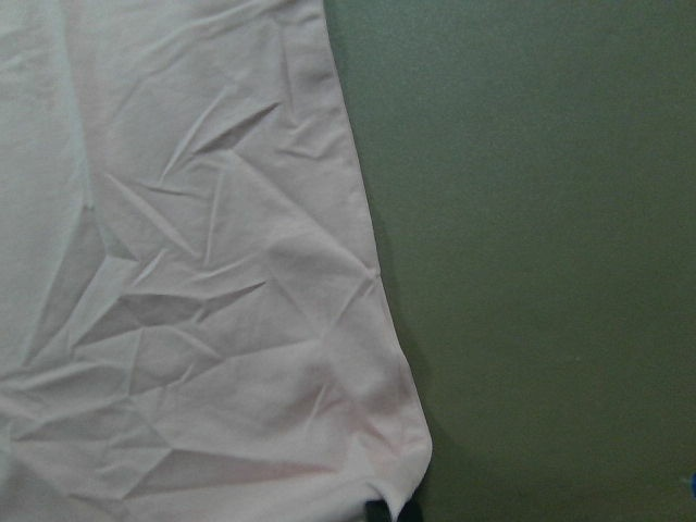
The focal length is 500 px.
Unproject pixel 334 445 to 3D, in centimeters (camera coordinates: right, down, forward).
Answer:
(-0.6, 7.4, 19.9)

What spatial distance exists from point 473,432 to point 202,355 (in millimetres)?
112

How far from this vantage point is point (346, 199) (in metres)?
0.20

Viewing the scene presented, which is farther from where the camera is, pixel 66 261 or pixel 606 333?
pixel 66 261

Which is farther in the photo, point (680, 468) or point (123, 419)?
point (123, 419)

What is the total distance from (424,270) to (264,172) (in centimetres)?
7.7

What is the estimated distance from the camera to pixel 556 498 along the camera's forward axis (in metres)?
0.19

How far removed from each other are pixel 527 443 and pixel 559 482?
0.02m

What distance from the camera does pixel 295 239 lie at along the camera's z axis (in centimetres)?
20.5

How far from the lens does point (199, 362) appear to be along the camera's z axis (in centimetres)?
20.7

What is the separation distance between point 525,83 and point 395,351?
0.387ft

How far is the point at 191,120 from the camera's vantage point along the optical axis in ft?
0.70

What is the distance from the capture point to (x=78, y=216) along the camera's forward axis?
215mm

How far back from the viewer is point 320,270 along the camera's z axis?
203 mm

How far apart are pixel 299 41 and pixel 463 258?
11.2 cm

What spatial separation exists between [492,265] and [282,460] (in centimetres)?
11.4

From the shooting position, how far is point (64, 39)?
219mm

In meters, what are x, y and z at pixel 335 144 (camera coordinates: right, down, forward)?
(-0.006, -0.047, 0.205)

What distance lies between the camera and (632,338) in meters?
0.19

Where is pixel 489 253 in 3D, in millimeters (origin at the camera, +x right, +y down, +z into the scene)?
(55, -2, 197)
